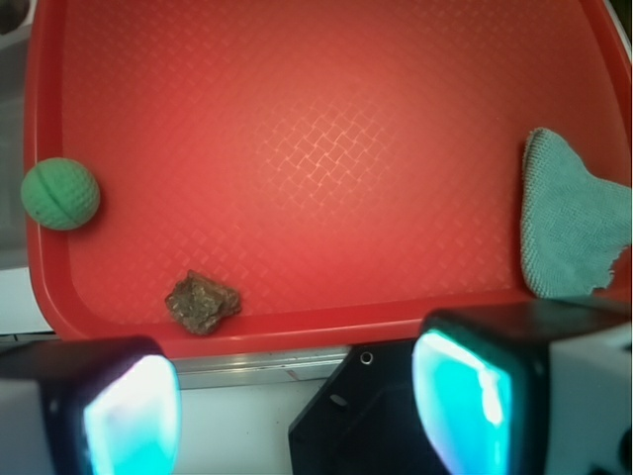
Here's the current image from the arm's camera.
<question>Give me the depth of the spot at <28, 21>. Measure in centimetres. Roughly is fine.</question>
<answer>21 cm</answer>
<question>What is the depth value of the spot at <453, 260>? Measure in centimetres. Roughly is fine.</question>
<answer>19 cm</answer>
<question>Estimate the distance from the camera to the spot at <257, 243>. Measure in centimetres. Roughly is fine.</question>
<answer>19 cm</answer>
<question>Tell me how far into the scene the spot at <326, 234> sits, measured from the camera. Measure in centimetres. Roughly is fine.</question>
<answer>19 cm</answer>
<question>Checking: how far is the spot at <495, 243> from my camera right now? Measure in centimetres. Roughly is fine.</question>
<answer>19 cm</answer>
